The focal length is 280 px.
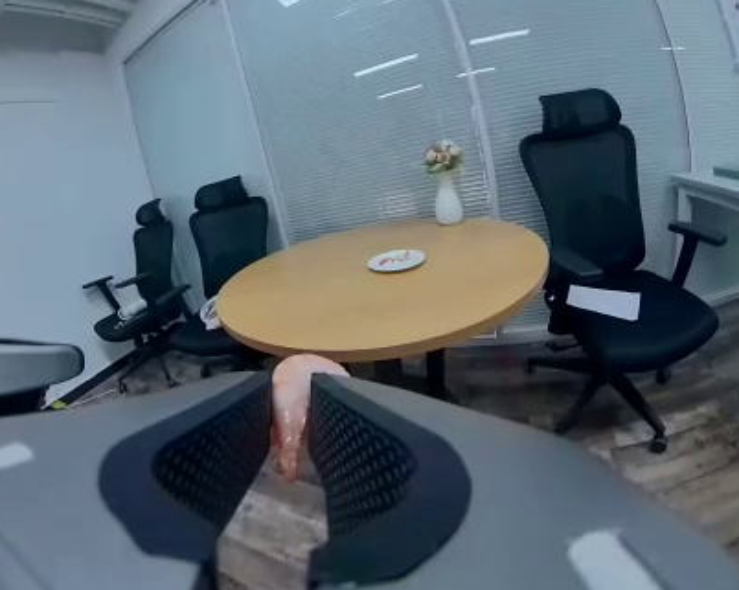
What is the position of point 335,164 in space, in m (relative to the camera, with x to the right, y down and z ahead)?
(-0.143, -0.621, 1.230)

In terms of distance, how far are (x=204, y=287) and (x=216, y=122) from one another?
989 mm

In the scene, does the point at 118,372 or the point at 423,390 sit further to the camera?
the point at 118,372

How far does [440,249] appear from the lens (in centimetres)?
79.3

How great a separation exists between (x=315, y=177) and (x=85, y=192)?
166.1 cm

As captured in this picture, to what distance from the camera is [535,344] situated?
1454 mm

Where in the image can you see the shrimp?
(291, 421)

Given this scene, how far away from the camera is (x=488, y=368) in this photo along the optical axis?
1.39 metres

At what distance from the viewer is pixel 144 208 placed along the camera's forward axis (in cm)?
145.7

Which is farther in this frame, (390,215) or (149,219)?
(149,219)

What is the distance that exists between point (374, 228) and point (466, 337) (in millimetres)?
829

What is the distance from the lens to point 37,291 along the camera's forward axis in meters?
0.96

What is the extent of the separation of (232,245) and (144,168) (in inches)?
44.58

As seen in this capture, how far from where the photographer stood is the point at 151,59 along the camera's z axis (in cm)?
106.5

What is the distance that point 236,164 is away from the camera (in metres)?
1.31

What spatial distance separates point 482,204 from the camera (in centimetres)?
118.1

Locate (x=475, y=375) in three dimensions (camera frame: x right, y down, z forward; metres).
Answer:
(0.507, 0.388, 1.363)
